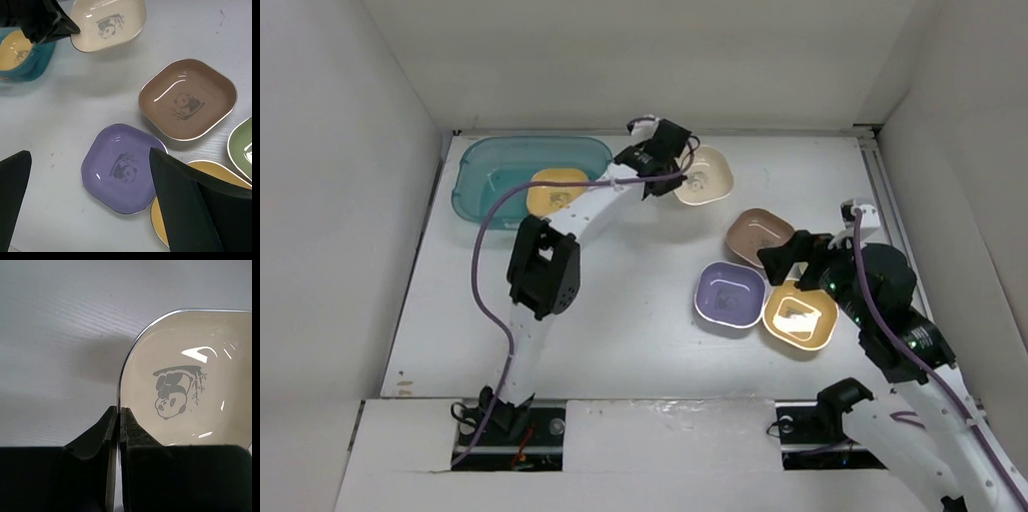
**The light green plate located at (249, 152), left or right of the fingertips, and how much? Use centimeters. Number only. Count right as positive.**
24.3

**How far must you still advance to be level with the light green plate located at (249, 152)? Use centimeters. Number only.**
9.3

